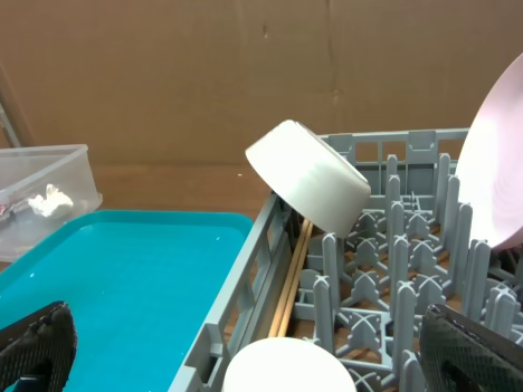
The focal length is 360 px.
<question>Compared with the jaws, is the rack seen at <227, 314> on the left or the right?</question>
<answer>Left</answer>
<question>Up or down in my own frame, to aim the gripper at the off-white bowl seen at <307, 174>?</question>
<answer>Down</answer>
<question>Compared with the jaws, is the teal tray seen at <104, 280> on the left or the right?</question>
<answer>Left</answer>
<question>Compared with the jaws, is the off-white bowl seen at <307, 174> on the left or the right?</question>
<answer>Right</answer>
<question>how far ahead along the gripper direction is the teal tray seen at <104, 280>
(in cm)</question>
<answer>Approx. 27.3 centimeters</answer>
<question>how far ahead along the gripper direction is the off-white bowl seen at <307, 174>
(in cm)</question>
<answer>Approx. 18.2 centimeters</answer>
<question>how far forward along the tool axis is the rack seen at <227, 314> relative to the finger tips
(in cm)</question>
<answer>Approx. 10.1 centimeters</answer>
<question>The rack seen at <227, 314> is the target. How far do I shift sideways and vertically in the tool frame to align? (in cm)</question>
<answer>Left 1.2 centimeters, down 9.3 centimeters</answer>
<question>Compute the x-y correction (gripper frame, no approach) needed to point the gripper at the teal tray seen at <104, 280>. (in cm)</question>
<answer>Left 17.0 centimeters, down 20.6 centimeters</answer>
